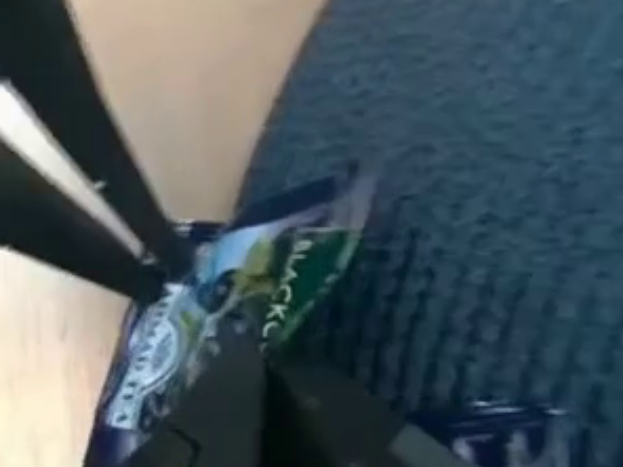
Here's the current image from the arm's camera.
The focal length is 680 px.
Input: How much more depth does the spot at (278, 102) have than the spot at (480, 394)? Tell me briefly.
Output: Measured from the camera, the spot at (278, 102) sits behind the spot at (480, 394) by 3.2 centimeters.
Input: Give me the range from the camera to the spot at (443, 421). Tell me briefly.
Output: The camera sees the spot at (443, 421) at a depth of 11.8 centimeters.
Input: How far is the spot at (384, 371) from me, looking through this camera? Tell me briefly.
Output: The spot at (384, 371) lies at roughly 12.5 centimeters from the camera.
